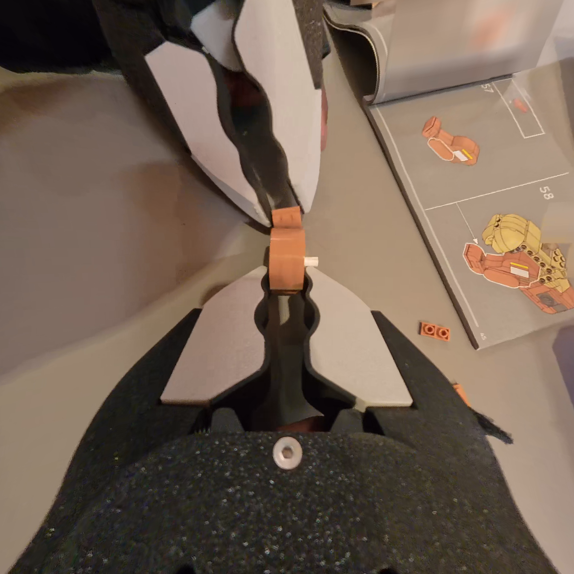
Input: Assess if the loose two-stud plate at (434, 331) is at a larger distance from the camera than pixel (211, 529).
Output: yes
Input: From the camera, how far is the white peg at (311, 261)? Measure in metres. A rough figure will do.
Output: ~0.13 metres
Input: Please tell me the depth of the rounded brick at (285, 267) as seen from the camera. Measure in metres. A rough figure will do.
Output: ~0.11 metres
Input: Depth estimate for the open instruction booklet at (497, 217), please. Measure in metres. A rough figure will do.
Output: ~0.17 metres
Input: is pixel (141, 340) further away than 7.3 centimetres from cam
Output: yes
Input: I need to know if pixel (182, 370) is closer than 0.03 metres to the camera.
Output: no
